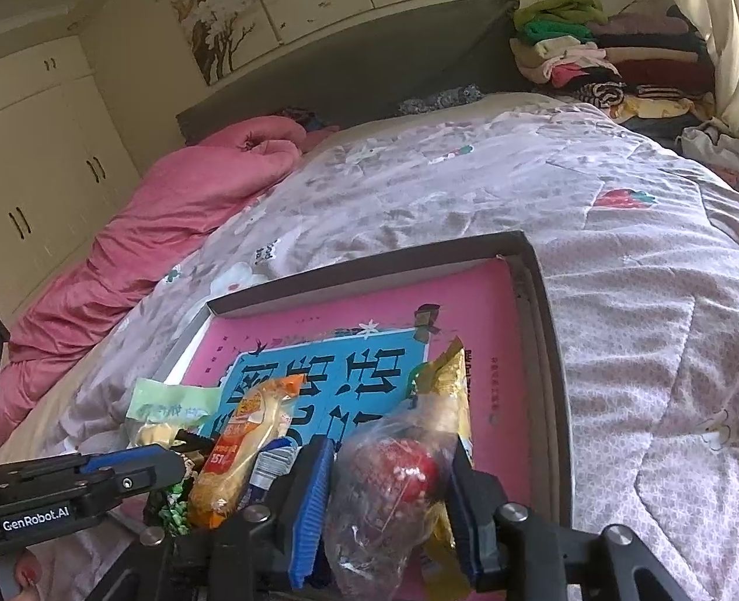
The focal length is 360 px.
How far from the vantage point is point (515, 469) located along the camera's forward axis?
131 mm

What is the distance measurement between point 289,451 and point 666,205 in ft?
1.260

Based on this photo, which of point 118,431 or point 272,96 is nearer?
point 118,431

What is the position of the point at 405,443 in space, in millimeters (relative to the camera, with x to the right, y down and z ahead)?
(11, 43, 101)

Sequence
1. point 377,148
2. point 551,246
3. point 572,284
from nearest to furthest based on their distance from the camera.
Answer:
point 572,284 < point 551,246 < point 377,148

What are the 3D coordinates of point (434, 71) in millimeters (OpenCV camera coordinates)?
(319, -1234, 1608)

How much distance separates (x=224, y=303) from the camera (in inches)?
13.44

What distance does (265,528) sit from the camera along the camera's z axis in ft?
0.223

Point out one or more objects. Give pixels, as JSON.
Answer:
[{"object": "clear bag", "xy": [387, 504]}]

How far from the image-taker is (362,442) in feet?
0.357

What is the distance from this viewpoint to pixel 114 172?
2214mm

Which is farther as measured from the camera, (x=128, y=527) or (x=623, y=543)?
(x=128, y=527)

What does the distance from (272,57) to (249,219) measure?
1.854 meters

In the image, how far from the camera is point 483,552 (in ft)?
0.197

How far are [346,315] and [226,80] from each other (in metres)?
2.475

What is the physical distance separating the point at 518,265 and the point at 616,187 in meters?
0.228

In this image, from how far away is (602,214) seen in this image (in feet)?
0.905

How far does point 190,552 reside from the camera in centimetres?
5.9
